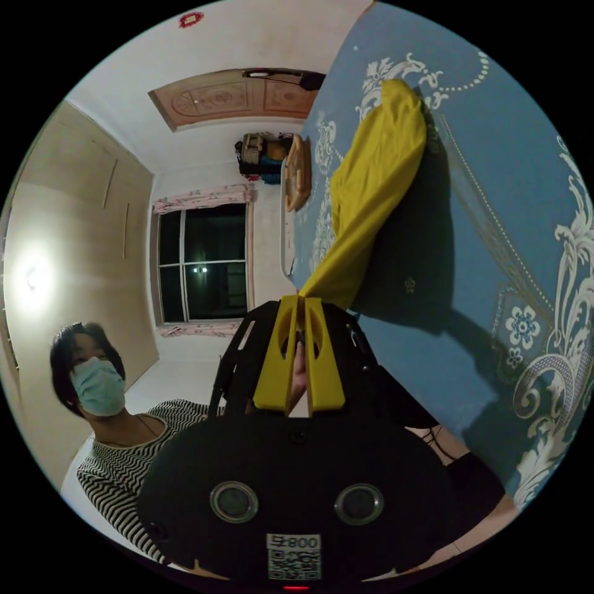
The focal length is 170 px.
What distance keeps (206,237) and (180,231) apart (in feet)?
2.581

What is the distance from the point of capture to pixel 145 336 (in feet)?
10.840

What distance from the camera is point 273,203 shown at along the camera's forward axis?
3.702 metres

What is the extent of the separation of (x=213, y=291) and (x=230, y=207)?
2170 mm

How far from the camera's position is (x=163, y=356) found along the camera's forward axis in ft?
12.296

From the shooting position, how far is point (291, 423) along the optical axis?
0.049 meters

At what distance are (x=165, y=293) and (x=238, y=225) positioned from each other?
2.666 metres

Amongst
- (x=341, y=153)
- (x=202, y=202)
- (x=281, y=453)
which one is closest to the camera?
(x=281, y=453)

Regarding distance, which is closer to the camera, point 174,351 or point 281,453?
point 281,453

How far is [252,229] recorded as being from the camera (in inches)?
148.58

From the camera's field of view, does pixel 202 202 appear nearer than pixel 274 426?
No

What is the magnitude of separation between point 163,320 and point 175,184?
11.670 ft

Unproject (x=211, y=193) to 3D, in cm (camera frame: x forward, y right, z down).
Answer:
(329.1, -205.5, -259.1)

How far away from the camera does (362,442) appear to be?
0.043 m

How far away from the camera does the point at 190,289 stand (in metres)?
4.005

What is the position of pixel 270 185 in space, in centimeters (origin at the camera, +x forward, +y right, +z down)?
(357.5, -67.6, -282.1)

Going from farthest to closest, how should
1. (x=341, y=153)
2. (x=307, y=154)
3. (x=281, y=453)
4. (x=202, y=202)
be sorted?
(x=202, y=202) → (x=307, y=154) → (x=341, y=153) → (x=281, y=453)

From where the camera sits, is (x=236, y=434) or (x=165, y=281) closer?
(x=236, y=434)

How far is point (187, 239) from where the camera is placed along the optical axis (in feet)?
12.271

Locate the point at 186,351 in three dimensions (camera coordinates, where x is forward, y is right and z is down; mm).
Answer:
(3854, -2912, 1228)

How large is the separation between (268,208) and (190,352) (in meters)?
4.078

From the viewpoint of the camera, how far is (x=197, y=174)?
313.5 centimetres

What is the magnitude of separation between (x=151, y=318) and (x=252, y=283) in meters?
2.888
